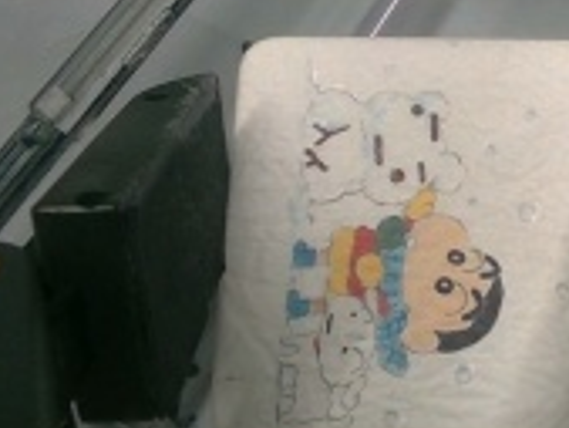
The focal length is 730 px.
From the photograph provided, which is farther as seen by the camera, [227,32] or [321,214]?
[227,32]

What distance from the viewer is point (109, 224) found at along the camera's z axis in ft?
0.227

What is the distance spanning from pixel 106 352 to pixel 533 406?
0.047 m

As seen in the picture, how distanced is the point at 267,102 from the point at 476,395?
0.046 meters

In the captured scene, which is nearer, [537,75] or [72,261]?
[72,261]

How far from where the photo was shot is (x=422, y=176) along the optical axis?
0.301ft

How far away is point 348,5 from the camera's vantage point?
151mm

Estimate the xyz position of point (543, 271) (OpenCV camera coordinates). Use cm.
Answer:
(3.2, 0.7, 8.6)

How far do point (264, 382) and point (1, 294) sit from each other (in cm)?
3.1

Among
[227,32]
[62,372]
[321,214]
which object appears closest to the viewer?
[62,372]

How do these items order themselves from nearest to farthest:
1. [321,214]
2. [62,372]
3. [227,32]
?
[62,372] → [321,214] → [227,32]

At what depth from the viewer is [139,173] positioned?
7.4cm

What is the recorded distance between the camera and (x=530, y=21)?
14.4 centimetres

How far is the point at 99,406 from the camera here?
0.247ft

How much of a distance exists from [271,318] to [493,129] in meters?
0.037

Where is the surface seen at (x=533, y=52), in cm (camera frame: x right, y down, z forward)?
(3.4, -2.2, 9.5)

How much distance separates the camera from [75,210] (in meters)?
0.070

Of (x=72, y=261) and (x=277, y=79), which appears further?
(x=277, y=79)

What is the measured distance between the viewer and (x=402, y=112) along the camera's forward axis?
0.095 m

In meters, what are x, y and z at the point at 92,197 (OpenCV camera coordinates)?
(-0.018, -0.002, 0.072)

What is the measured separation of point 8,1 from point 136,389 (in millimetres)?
118

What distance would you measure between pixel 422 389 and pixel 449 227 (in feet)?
0.065

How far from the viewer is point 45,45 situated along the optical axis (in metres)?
0.158
